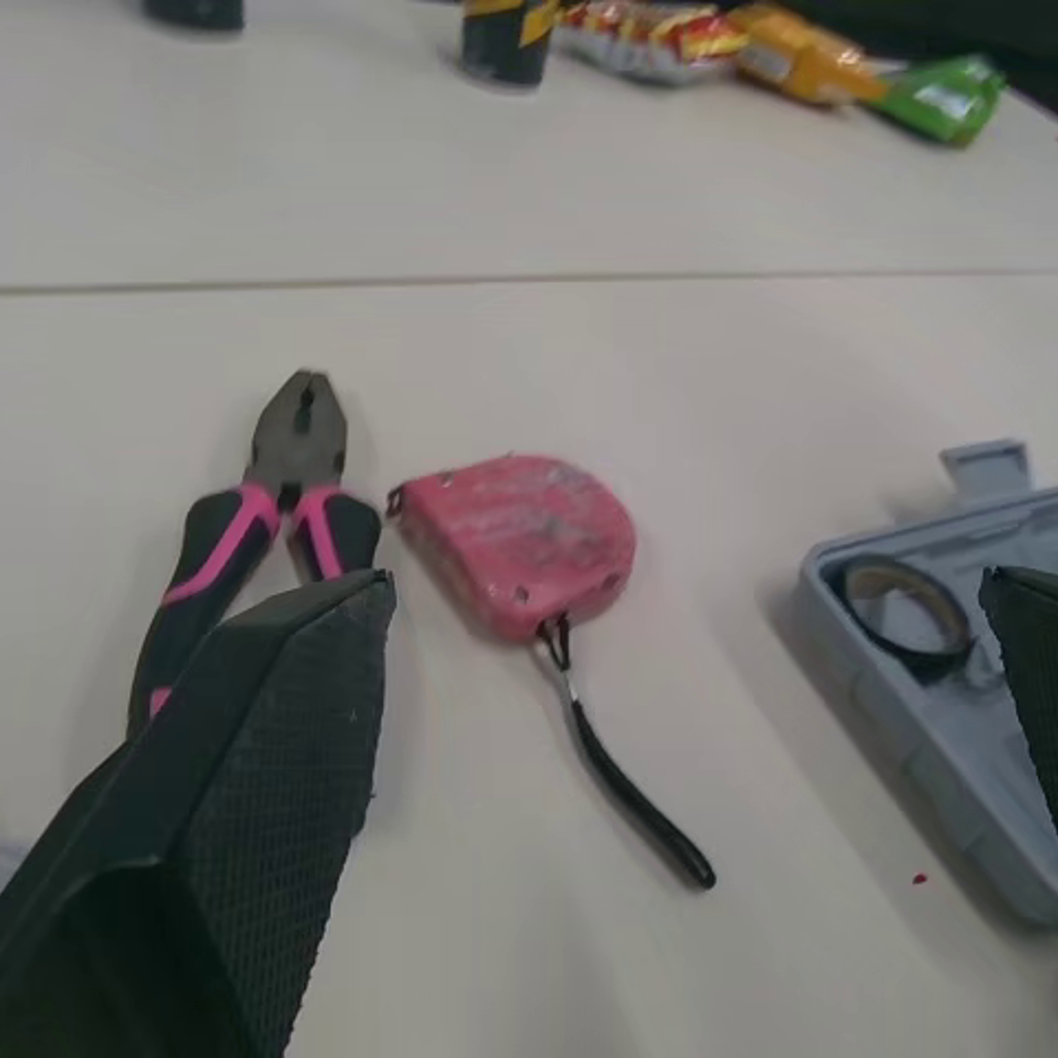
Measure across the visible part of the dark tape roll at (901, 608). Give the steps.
Real size ~ 4.3 cm
Edge pixels: (847, 562), (963, 660)
Size in pixels = sqrt((963 - 847)**2 + (660 - 562)**2) = 152 px
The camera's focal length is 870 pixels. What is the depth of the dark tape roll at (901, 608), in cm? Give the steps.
Depth = focal length * real size / size in pixels = 870 * 4.3 / 152 = 24.6 cm
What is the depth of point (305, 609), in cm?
8.1
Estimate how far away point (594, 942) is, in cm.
18.0
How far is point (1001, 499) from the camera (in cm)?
30.4
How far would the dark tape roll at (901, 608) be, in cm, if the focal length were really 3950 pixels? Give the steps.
Depth = focal length * real size / size in pixels = 3950 * 4.3 / 152 = 111.7 cm
